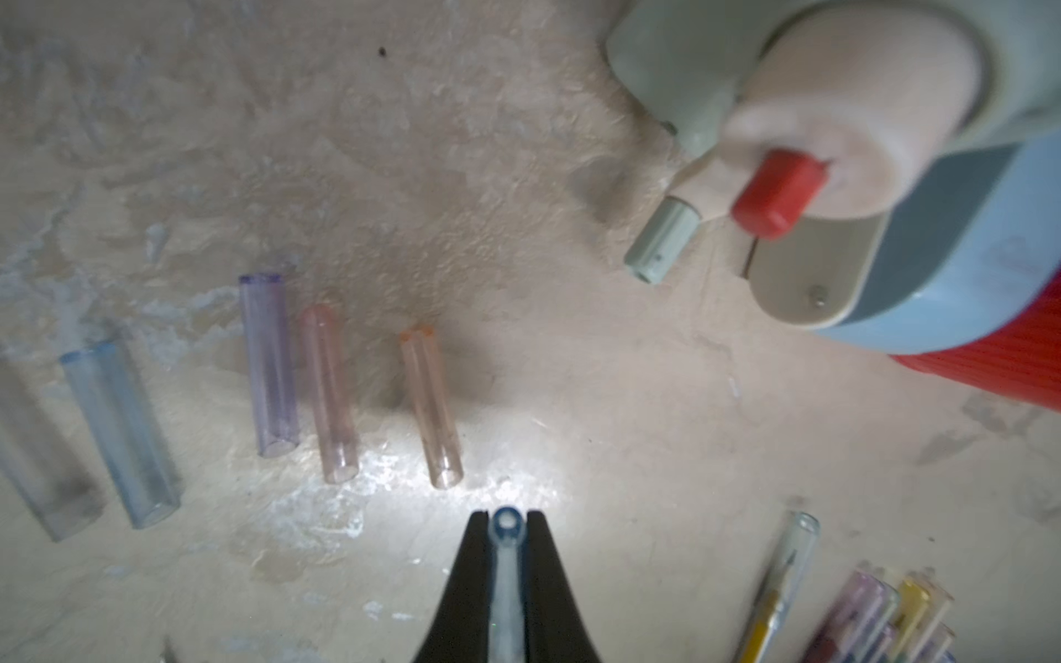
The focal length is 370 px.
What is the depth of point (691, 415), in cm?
12.9
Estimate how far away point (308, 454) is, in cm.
10.9
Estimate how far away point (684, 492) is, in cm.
13.6
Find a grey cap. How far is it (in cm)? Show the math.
Location: (672, 226)
Endpoints: (644, 228), (679, 253)
Span in pixels = √((679 - 644)² + (253 - 228)²) = 43 px
True span ≈ 1.1 cm
Distance = focal length × true span / span in pixels = 370 × 1.1 / 43 = 9.5 cm
